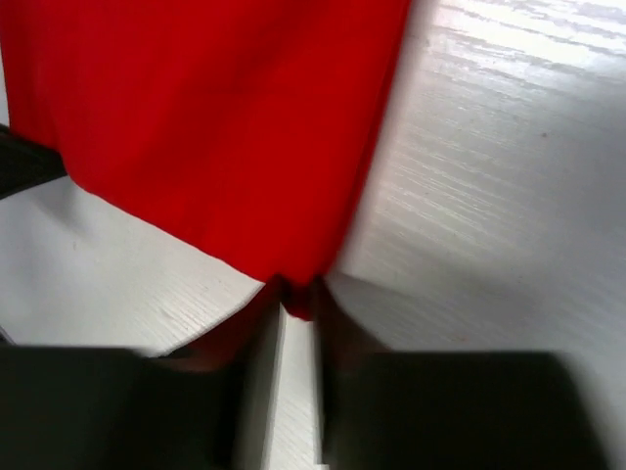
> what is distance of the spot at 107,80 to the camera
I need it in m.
0.190
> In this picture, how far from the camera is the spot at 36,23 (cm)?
20.8
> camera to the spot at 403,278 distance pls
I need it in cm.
13.3
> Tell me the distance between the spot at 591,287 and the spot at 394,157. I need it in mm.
66
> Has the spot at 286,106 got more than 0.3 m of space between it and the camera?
no
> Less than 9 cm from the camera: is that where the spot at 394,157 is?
no
